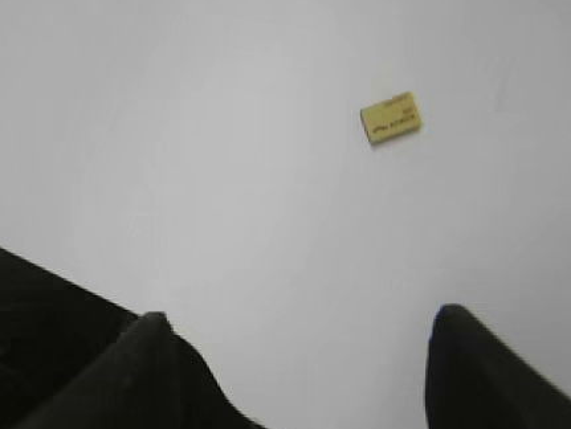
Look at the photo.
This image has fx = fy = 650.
Prompt: Is it more than 9 inches from the camera to the spot at pixel (436, 241)? Return a boolean.
Response: true

Prompt: Estimate the camera's range to the spot at pixel (569, 126).
Response: 15.1 inches

Prompt: From this vantage point, how far off is the spot at pixel (420, 368)?
Response: 14.7 inches

